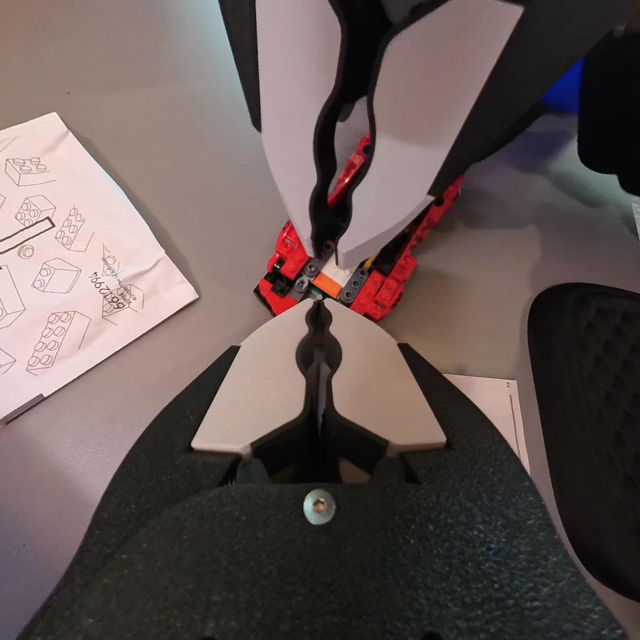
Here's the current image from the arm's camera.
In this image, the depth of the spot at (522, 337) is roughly 18.3 centimeters.
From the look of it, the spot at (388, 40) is 6.5 centimeters from the camera.
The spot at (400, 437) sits 6.5 centimeters from the camera.
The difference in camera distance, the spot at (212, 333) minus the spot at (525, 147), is -10.0 centimeters.
